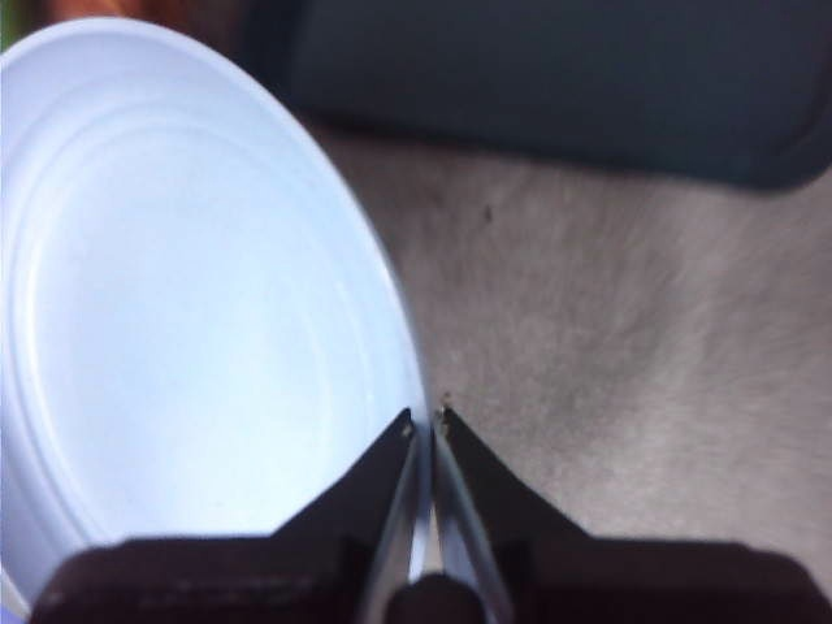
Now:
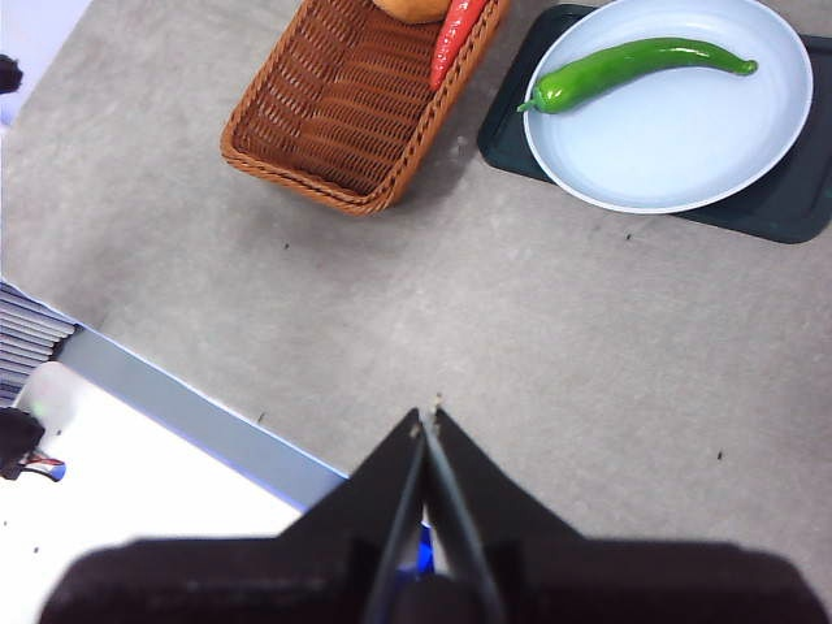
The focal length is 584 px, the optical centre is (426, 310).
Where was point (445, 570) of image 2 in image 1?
on the gripper
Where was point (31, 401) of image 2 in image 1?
out of view
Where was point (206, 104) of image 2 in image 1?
out of view
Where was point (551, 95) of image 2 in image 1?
out of view
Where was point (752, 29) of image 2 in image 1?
out of view
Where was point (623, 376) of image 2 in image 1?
hidden
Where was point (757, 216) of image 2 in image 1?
[706, 152]
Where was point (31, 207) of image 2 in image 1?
out of view
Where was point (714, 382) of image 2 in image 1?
[653, 482]
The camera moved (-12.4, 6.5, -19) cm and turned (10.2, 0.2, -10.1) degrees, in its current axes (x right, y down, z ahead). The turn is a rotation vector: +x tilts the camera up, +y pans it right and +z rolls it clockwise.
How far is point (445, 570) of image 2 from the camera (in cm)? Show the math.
Match in image 1: it moves with the camera, so can't triangulate
Estimated depth ≈ 10.4 cm
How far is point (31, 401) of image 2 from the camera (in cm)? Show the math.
Match in image 1: out of view, so can't triangulate
Estimated depth ≈ 68.3 cm
